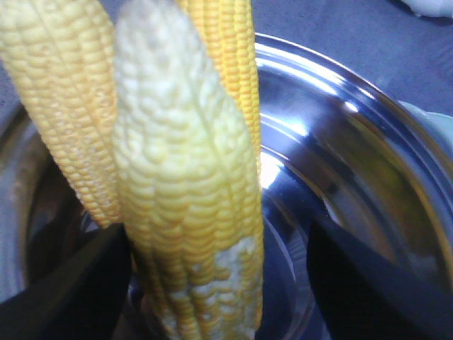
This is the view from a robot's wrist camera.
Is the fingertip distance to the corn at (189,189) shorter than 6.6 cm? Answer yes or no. yes
